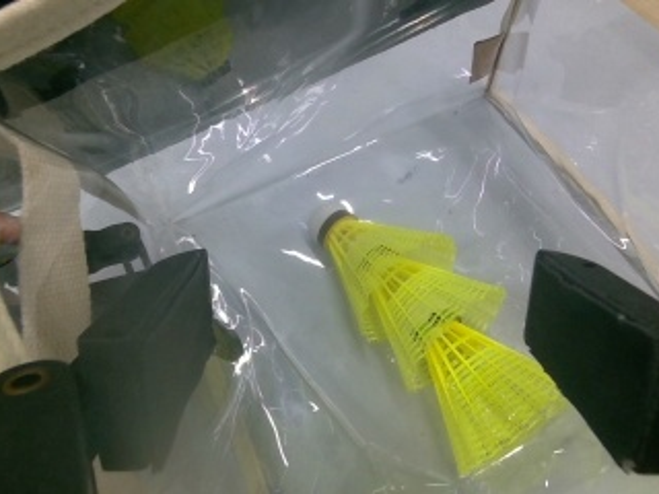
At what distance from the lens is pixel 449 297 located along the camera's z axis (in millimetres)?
207

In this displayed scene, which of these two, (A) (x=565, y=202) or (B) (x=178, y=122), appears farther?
(B) (x=178, y=122)

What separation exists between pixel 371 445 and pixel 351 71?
256mm

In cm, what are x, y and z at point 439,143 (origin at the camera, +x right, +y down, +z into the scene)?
(7.3, -6.9, 29.6)

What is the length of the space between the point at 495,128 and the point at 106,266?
24.7 centimetres

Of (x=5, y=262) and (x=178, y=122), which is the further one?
(x=178, y=122)

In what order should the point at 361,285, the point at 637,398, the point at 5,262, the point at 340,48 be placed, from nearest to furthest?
the point at 637,398, the point at 5,262, the point at 361,285, the point at 340,48

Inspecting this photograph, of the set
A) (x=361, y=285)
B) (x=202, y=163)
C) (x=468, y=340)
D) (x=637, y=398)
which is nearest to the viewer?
(x=637, y=398)

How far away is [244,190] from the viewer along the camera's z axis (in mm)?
297

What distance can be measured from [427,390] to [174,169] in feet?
0.717

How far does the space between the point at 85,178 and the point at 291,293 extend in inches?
5.35

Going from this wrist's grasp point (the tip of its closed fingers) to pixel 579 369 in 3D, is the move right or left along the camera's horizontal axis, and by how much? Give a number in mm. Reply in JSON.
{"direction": "right", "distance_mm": 38}

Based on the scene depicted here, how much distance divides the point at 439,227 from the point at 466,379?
103mm

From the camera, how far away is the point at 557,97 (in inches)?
11.85

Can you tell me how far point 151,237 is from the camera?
288 millimetres

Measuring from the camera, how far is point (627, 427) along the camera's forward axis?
7.3cm

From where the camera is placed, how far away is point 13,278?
0.156m

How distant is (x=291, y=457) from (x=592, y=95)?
0.966 ft

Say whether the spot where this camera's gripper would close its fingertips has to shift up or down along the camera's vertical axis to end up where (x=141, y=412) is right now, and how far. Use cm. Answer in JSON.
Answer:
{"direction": "down", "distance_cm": 1.9}

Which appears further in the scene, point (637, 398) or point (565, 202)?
point (565, 202)

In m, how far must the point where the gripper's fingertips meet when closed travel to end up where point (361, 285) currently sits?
0.114

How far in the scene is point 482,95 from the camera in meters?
0.308

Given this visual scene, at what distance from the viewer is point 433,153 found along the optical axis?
293 millimetres

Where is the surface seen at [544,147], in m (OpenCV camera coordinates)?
(0.138, -0.064, 0.285)

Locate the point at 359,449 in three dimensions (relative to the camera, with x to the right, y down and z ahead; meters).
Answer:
(0.015, 0.098, 0.217)

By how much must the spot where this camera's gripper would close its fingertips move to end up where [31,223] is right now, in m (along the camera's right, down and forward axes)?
(-0.089, -0.013, 0.007)

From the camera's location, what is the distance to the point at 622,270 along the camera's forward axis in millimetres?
244
